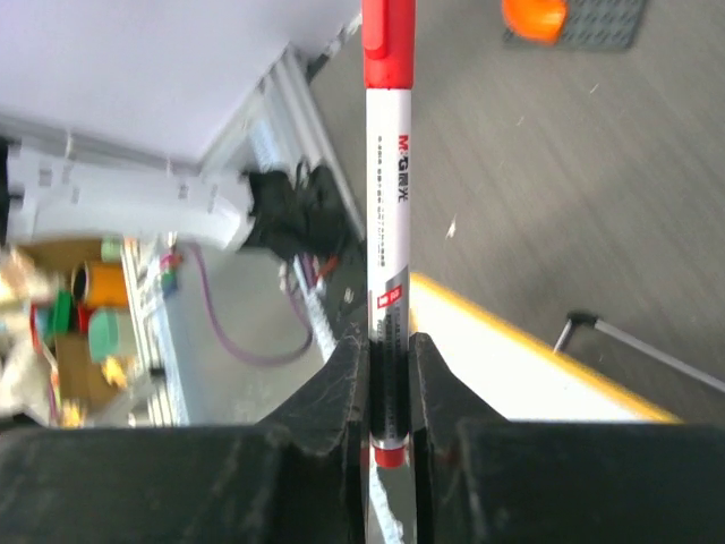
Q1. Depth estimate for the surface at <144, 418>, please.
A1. Roughly 92.8 centimetres

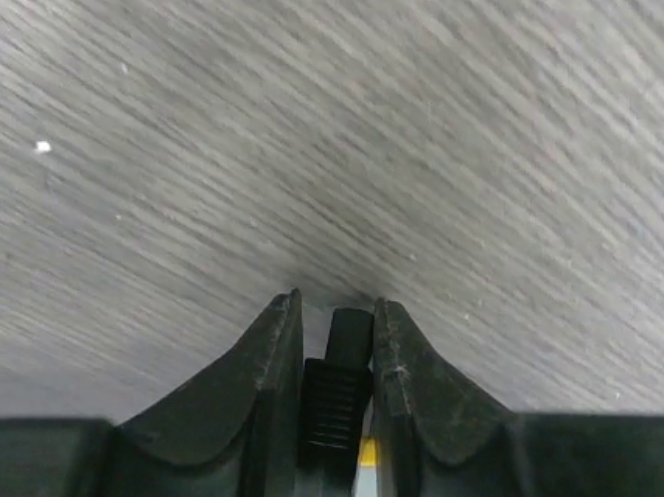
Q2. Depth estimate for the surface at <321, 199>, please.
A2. Roughly 13.5 centimetres

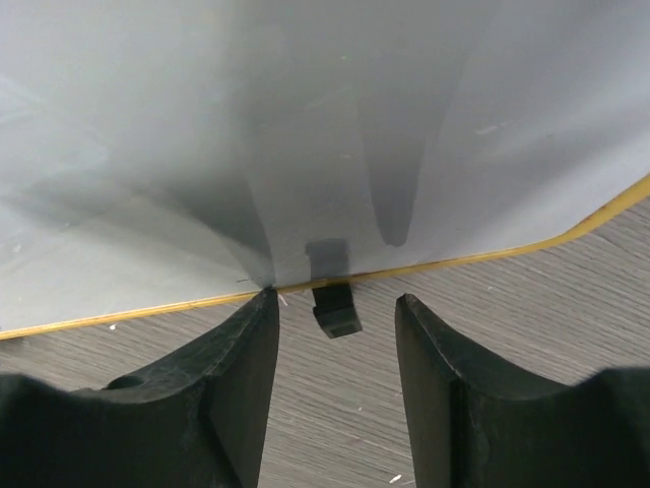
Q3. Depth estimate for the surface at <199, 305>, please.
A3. Roughly 18.1 centimetres

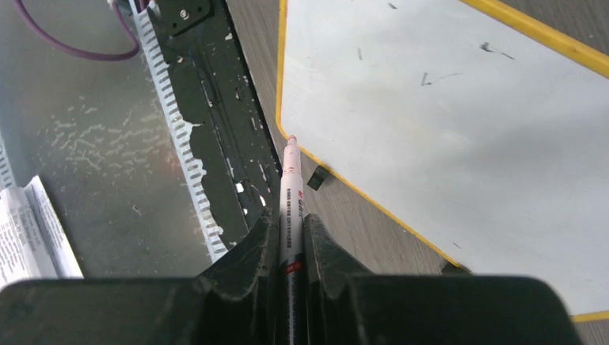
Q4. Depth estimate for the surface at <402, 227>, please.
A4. Roughly 35.1 centimetres

